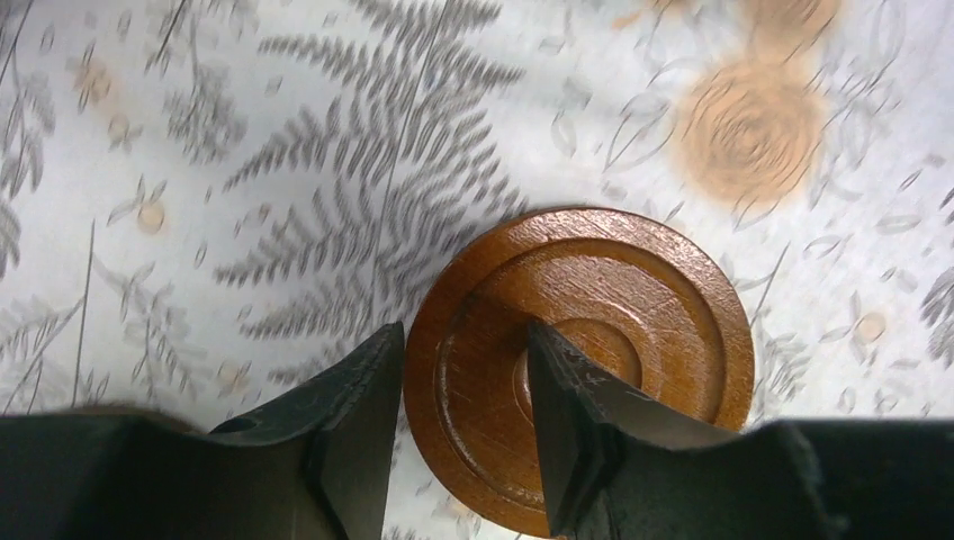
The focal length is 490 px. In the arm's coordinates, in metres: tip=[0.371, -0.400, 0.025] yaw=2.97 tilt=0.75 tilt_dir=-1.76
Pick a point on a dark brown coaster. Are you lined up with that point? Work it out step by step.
Dark brown coaster: pixel (629, 326)
Where the gripper would land if lowered vertically: (472, 332)
Offset right in the picture ≈ 0.049 m
Offset up in the picture ≈ 0.002 m
Picture right, in the arm's axes = (cos(yaw), sin(yaw)) = (cos(2.97), sin(2.97)) = (-0.985, 0.171)
Picture up, in the arm's axes = (-sin(yaw), cos(yaw)) = (-0.171, -0.985)
Move = offset right * picture right + offset up * picture up = 0.049 * (-0.985, 0.171) + 0.002 * (-0.171, -0.985) = (-0.049, 0.006) m
New position = tip + move = (0.371, -0.400) + (-0.049, 0.006) = (0.322, -0.394) m
Length of the move = sqrt((-0.049)^2 + 0.006^2) = 0.049 m
Lined up (within 0.02 m)? 0.049 >= 0.02, so no
